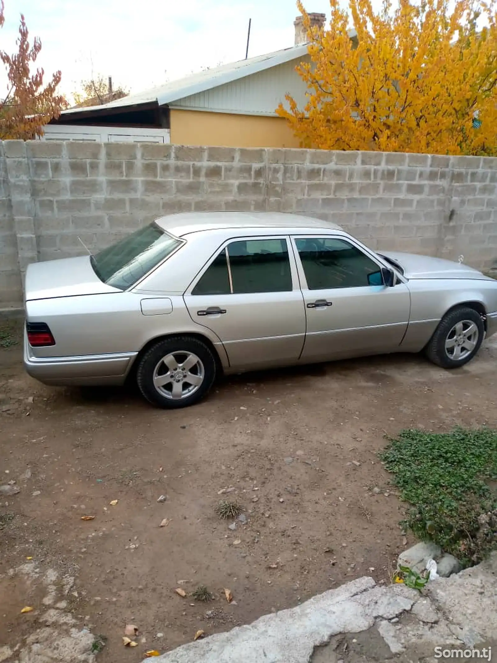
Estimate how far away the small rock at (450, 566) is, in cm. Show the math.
Endpoints: (437, 565), (461, 565)
Physical size ≈ 13.5 cm
Size in the image = 461 − 437 = 24 px
Focal length ≈ 520 px
Distance from the camera = focal length × physical size ÷ size in the image = 520 × 13.5 ÷ 24 = 292.5 cm
